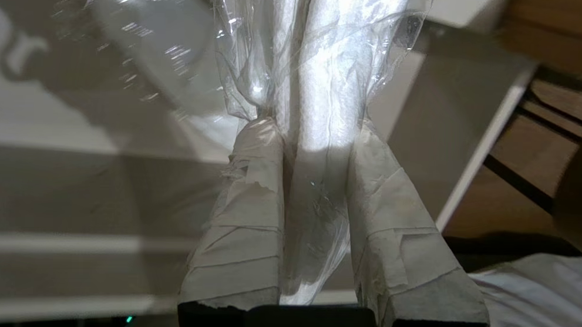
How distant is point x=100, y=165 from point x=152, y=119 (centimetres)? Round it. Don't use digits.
Eight centimetres.
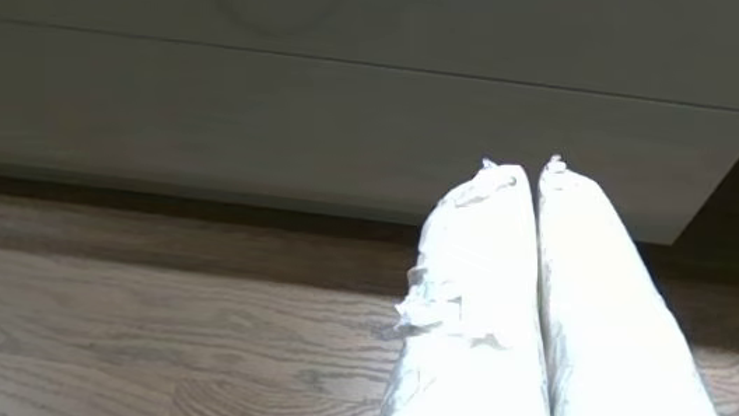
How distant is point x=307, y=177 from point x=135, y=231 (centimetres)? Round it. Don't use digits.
Twenty-five centimetres.
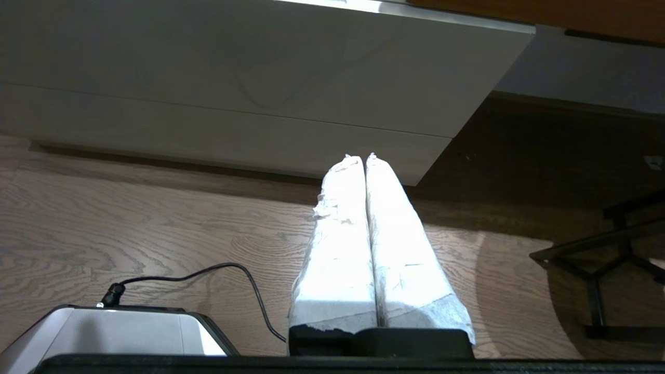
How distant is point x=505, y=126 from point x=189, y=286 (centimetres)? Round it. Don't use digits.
One hundred two centimetres.
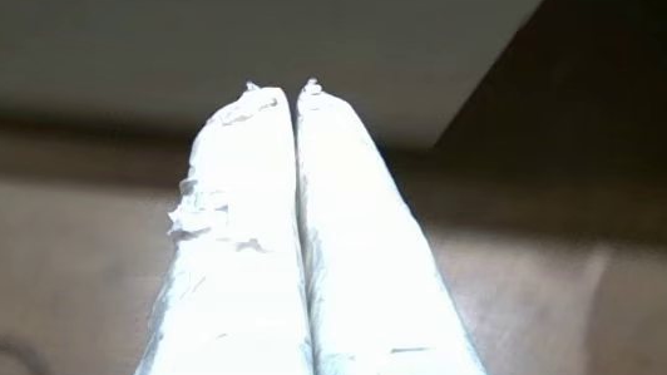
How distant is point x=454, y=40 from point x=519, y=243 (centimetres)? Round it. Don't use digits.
Thirty-six centimetres.
